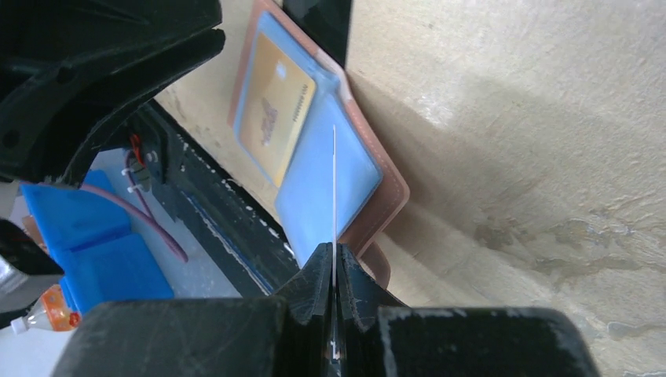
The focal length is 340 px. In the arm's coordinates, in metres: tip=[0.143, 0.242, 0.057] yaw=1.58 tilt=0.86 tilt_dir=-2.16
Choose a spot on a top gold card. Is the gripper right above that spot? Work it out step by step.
Top gold card: at (280, 86)
Spot straight below the gripper: (370, 234)
Gap right in the image: about -0.077 m
Gap up in the image: about 0.064 m
Image right, in the arm's axes = (cos(yaw), sin(yaw)) = (cos(1.58), sin(1.58)) = (-0.009, 1.000)
Image up, in the arm's axes = (-sin(yaw), cos(yaw)) = (-1.000, -0.009)
Move = gap right * image right + gap up * image up = -0.077 * (-0.009, 1.000) + 0.064 * (-1.000, -0.009) = (-0.063, -0.078) m
New position = tip + move = (0.143, 0.242) + (-0.063, -0.078) = (0.080, 0.164) m
Distance to move = sqrt((-0.063)^2 + (-0.078)^2) = 0.100 m
Lined up (within 0.02 m)? 0.100 >= 0.02, so no
